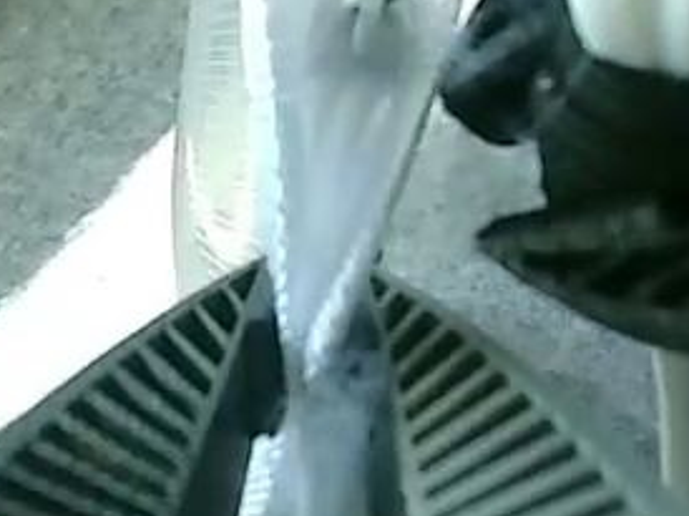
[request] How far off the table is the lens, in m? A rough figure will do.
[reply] Roughly 0.26 m.
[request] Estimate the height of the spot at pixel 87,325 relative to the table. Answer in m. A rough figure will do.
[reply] Roughly 0.00 m.
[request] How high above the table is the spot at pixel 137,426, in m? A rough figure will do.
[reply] Roughly 0.18 m.
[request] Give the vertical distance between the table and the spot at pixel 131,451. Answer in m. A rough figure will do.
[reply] Roughly 0.18 m.
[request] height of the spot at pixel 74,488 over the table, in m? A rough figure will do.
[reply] Roughly 0.18 m.
